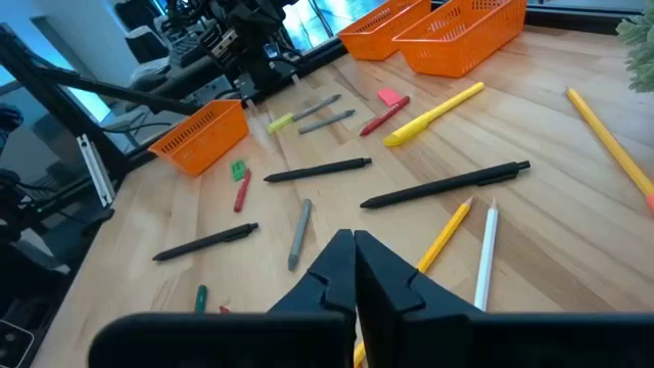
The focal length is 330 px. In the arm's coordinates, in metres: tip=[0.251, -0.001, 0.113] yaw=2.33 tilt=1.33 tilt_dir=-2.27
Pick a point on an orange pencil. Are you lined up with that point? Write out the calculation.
Orange pencil: at (441, 235)
Going straight down, the gripper lands: below the image
Error right in the image ≈ 0.031 m
Error up in the image ≈ 0.104 m
Image right, in the arm's axes = (cos(yaw), sin(yaw)) = (cos(2.33), sin(2.33)) = (-0.688, 0.725)
Image up, in the arm's axes = (-sin(yaw), cos(yaw)) = (-0.725, -0.688)
Move = error right × image right + error up × image up = 0.031 × (-0.688, 0.725) + 0.104 × (-0.725, -0.688) = (-0.097, -0.049) m
Goal = tip + move = (0.251, -0.001) + (-0.097, -0.049) = (0.154, -0.050) m
Length of the move = √((-0.097)² + (-0.049)²) = 0.109 m
Lined up (within 0.02 m)? 0.109 ≥ 0.02, so no
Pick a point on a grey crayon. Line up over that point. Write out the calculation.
Grey crayon: at (298, 234)
Going straight down, the gripper lands: below the image
Error right in the image ≈ -0.092 m
Error up in the image ≈ 0.155 m
Image right, in the arm's axes = (cos(yaw), sin(yaw)) = (cos(2.33), sin(2.33)) = (-0.688, 0.725)
Image up, in the arm's axes = (-sin(yaw), cos(yaw)) = (-0.725, -0.688)
Move = error right × image right + error up × image up = -0.092 × (-0.688, 0.725) + 0.155 × (-0.725, -0.688) = (-0.049, -0.173) m
Goal = tip + move = (0.251, -0.001) + (-0.049, -0.173) = (0.202, -0.174) m
Length of the move = √((-0.049)² + (-0.173)²) = 0.180 m
Lined up already (within 0.02 m)? 0.180 ≥ 0.02, so no
